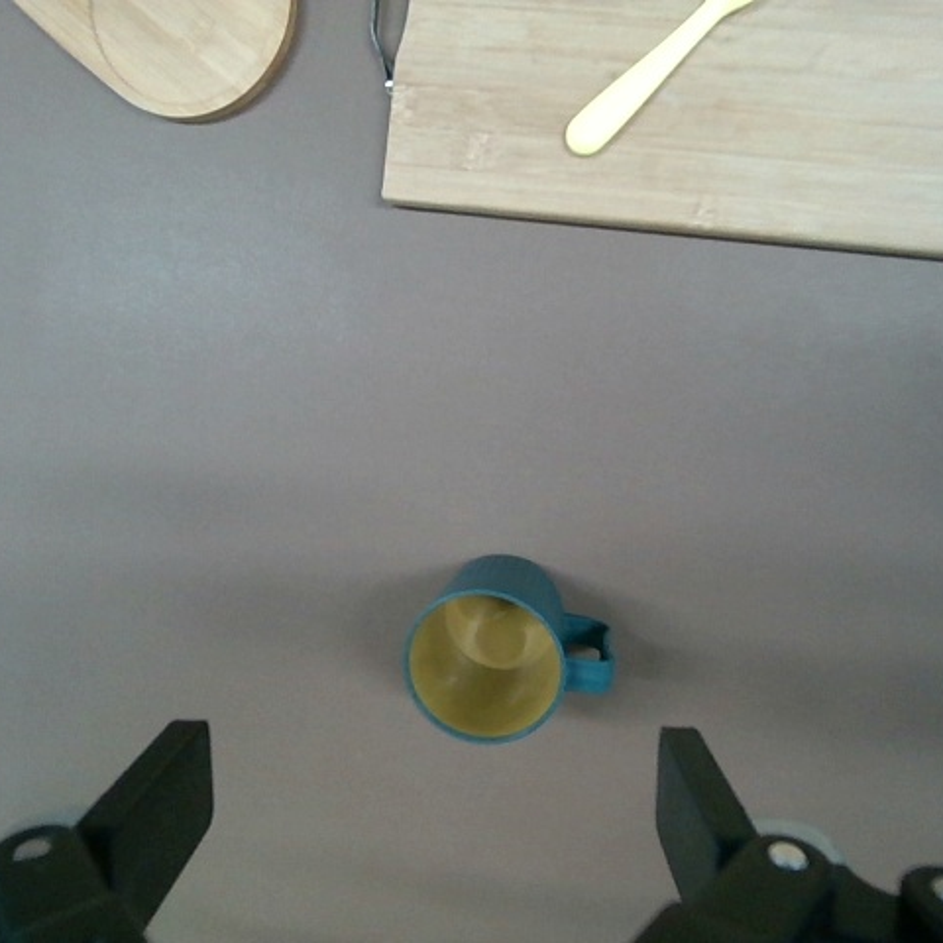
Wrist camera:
**To drag the thin handle at <615, 107> toward the centre of the photo, which way should it be pulled, right or left?**
Left

**If rows were numbered upward starting from the bottom edge, which of the cup at <498, 649> or the thin handle at <615, 107> would be in a lower-numbered row?**
The cup

